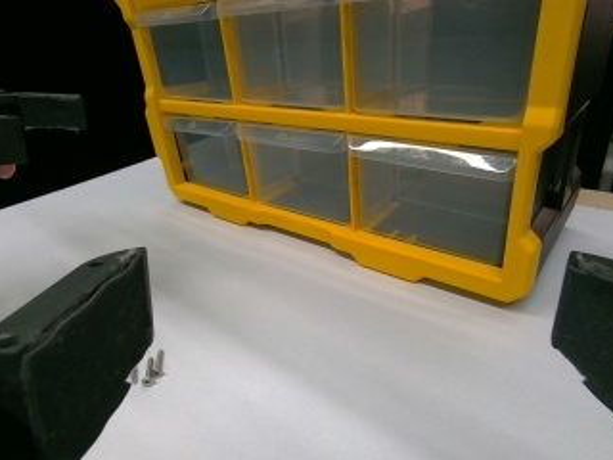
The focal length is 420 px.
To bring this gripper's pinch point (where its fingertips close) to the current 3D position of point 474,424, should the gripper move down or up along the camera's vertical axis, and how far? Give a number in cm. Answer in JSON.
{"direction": "down", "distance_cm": 8.9}

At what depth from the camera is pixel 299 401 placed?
228 mm

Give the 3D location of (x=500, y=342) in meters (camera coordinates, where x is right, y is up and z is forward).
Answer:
(0.117, -0.067, 0.248)

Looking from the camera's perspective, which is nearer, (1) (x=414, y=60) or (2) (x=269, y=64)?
(1) (x=414, y=60)

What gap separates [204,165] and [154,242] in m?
0.098

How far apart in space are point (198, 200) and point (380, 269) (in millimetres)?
233

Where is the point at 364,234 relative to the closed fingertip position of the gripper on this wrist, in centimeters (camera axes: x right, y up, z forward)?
(3.7, 0.3, 22.2)

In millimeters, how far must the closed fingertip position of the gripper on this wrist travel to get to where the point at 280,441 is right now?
140

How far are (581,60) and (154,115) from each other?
387mm

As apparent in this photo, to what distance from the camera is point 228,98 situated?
1.241ft

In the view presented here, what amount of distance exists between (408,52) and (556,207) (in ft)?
0.495

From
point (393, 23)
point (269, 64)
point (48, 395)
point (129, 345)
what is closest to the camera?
point (48, 395)

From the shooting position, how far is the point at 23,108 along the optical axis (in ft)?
0.934

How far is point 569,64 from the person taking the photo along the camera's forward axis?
203 millimetres

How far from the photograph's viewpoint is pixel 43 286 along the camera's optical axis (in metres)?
0.366

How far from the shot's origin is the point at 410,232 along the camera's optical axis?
310mm

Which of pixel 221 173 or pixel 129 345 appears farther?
pixel 221 173

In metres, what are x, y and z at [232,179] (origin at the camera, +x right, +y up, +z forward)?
(-0.075, 0.052, 0.427)

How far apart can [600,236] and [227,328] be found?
0.996 ft

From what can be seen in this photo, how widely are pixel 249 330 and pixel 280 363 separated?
4.0 centimetres

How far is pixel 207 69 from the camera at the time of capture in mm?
382

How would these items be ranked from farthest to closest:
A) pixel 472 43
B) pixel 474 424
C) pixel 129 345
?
pixel 472 43 > pixel 474 424 > pixel 129 345

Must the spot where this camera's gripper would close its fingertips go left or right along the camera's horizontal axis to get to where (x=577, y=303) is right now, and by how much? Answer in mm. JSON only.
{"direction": "right", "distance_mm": 40}

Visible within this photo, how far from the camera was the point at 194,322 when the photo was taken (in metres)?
0.300

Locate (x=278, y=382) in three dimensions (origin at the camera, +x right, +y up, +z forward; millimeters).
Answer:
(-16, -89, 243)

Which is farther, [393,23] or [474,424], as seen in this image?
[393,23]

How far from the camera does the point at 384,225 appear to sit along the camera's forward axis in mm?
324
